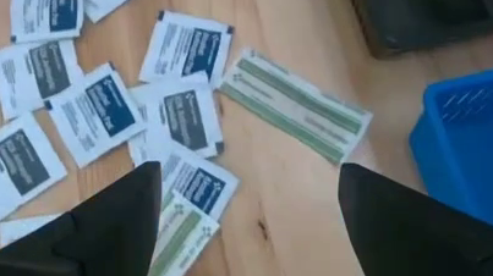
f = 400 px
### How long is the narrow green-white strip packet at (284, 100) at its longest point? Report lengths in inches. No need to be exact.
3 inches

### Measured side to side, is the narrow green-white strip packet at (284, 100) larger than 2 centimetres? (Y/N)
Y

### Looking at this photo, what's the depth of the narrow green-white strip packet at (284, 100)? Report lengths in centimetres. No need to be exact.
24 centimetres

